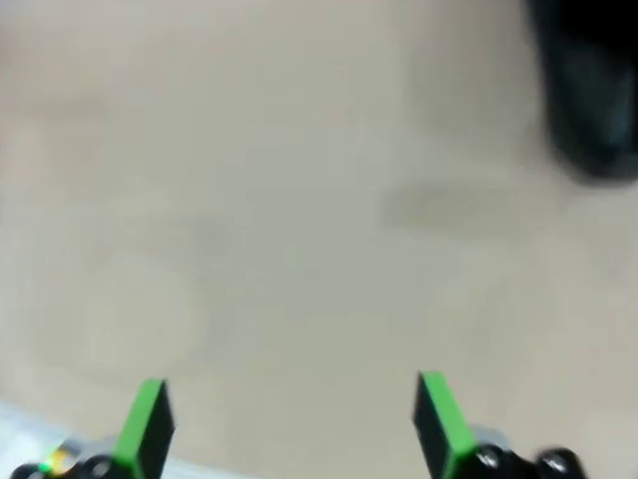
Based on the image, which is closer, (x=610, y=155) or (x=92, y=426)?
(x=610, y=155)

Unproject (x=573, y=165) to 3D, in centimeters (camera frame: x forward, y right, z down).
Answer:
(26.2, 16.5, -4.9)

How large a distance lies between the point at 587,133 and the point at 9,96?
0.50 m

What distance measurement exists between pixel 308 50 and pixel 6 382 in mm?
598

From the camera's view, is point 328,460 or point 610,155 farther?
point 328,460

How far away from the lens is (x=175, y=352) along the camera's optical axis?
1.319ft

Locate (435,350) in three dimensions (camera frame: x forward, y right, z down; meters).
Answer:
(0.330, 0.089, 0.083)

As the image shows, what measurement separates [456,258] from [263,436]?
0.25 metres

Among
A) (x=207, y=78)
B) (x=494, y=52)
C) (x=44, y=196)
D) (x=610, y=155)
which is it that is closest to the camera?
(x=610, y=155)

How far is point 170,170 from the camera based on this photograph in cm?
34.8

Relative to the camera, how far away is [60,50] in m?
0.34

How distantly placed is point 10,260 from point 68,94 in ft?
0.72

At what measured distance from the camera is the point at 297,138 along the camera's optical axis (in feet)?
1.03

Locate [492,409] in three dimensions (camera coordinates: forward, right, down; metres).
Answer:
(0.330, 0.141, 0.134)

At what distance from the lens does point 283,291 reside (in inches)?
13.81

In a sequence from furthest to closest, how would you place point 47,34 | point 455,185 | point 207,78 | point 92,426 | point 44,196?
point 92,426 > point 44,196 > point 47,34 > point 207,78 > point 455,185

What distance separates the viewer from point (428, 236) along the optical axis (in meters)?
0.31

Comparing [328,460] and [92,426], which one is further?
[92,426]

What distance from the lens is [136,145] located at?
351 millimetres

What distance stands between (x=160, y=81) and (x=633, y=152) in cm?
33.5

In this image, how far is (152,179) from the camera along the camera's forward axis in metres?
0.35

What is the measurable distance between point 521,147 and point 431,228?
0.271 feet

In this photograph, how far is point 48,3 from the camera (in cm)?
33.5
